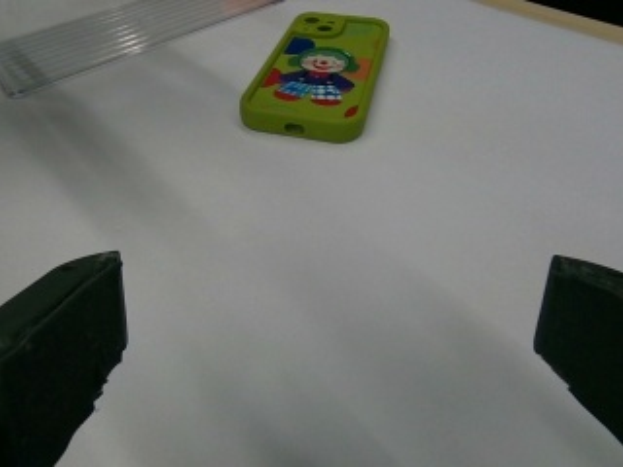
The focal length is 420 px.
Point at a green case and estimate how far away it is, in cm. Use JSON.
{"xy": [306, 98], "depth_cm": 25.9}
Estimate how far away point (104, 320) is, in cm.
7.5
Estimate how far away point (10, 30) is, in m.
0.30
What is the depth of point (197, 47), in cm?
33.4
